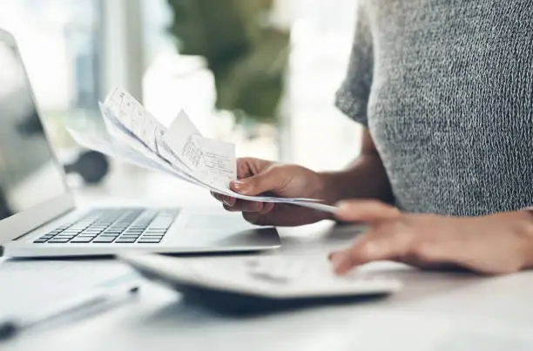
[request] Is distance camera to the laptop keyboard smaller than 40 cm? (Y/N)
[reply] N
[request] Tell me how far it is between the spot at pixel (480, 119) and the laptop keyboard seen at (114, 227). Use cm. Leave out the unit.
[reply] 33.0
[request] Which lies at the greater depth: the spot at pixel (475, 118) or the spot at pixel (346, 271)?
[reply] spot at pixel (475, 118)
[request] How far is the spot at pixel (467, 136) from me, looking through this camera (cm)? Leave out the unit.
[reply] 88.6
[request] I want to know how far the spot at pixel (480, 119) is from the camera. Use cm. Leave out the unit.
[reply] 87.4
[request] Kindly provide the distance between the spot at pixel (475, 118) and the spot at pixel (346, 271). Use cm. Leave out the unit.
[reply] 28.9
